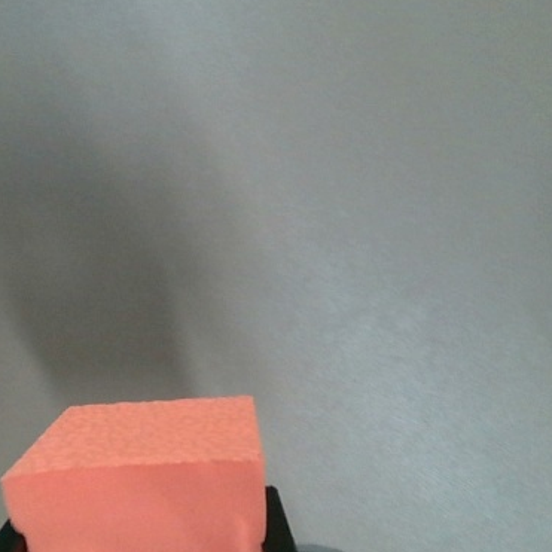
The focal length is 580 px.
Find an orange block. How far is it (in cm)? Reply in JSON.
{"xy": [136, 499], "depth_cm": 11.9}
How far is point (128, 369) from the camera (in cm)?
28.8
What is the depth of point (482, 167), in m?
0.266
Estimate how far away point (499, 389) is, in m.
0.271
